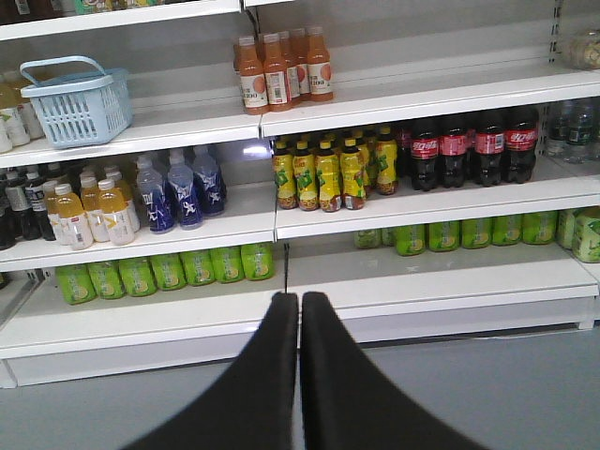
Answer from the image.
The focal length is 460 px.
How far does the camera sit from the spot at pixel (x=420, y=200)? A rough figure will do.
133 centimetres
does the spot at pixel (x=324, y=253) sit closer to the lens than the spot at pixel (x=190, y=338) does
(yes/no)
No
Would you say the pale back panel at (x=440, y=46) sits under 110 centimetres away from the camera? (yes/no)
No
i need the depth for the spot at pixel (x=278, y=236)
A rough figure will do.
129 centimetres
